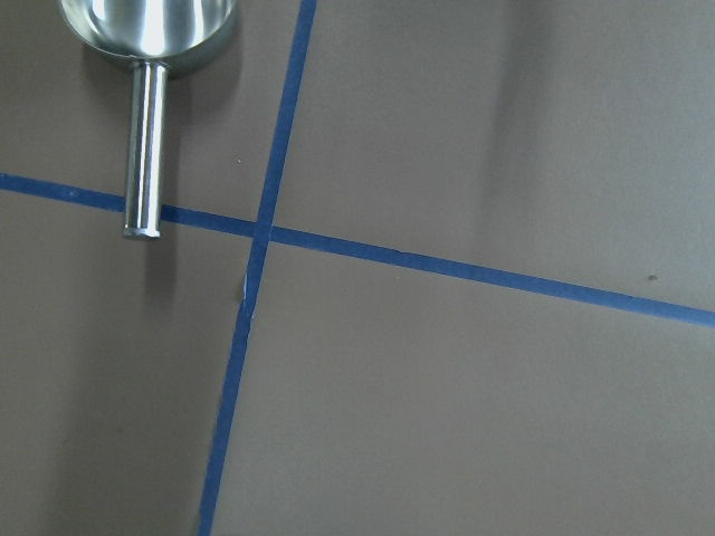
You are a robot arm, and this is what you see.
Q: is pixel (x=105, y=396) further away than 47 cm from cam
Reply YES or NO.
A: NO.
Q: Estimate depth: pixel (x=518, y=436). Measure in centimetres.
A: 33.6 cm from the camera.
Q: What's the spatial distance between pixel (x=430, y=342) and pixel (x=698, y=507) in centimetres?
A: It comes to 21.5 cm.
Q: Please tell me the depth of pixel (x=358, y=243) as seen from the camera. Measure in centimetres.
A: Around 32.9 cm.
Q: Find the depth of pixel (x=453, y=137). Measure in centimetres.
A: The camera is 33.4 cm from pixel (x=453, y=137).
